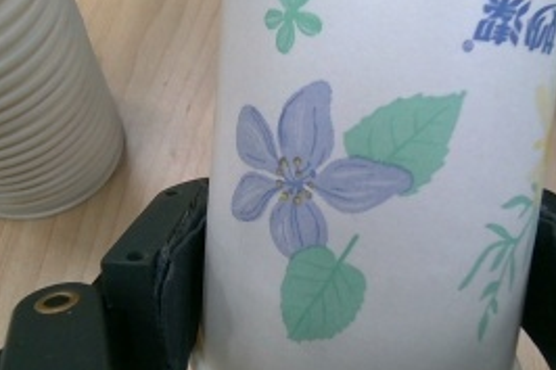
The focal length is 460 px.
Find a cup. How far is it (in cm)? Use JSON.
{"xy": [391, 53], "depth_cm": 5.9}
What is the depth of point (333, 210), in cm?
6.4
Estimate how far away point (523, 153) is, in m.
0.065
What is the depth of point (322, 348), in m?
0.068
